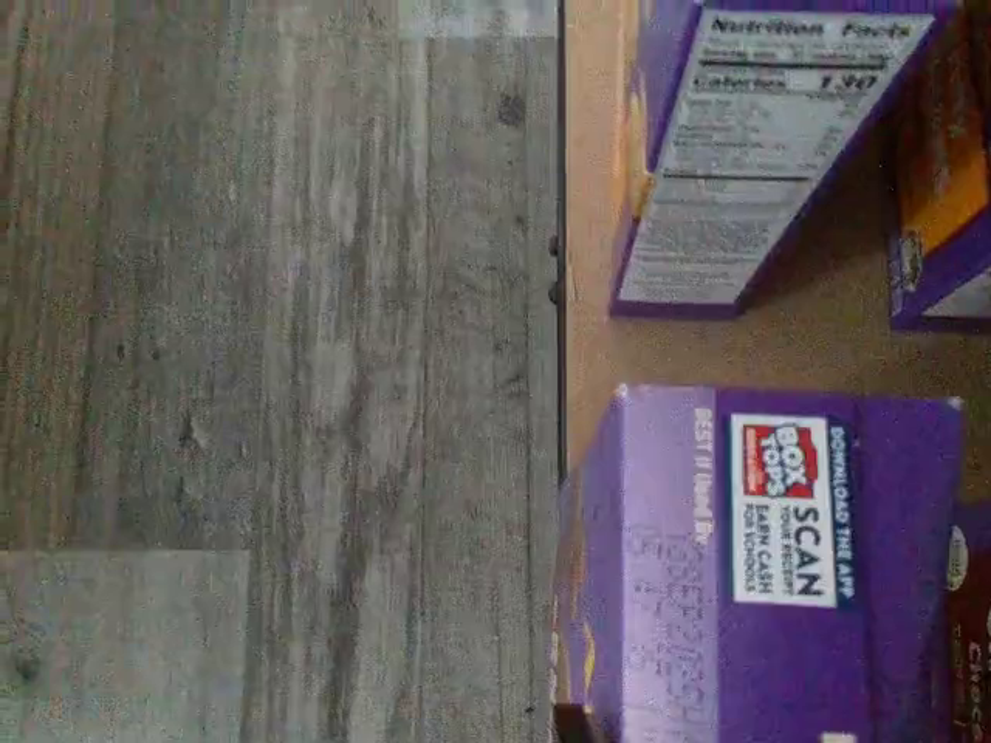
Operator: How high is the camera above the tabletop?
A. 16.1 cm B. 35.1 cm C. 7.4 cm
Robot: B.
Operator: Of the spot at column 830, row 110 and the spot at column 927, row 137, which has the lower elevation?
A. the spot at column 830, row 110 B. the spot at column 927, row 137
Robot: B.
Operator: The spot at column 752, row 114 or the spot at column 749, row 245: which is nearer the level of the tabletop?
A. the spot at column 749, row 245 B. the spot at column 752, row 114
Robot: A.
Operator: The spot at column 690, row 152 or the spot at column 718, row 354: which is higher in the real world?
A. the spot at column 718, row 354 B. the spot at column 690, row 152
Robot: B.
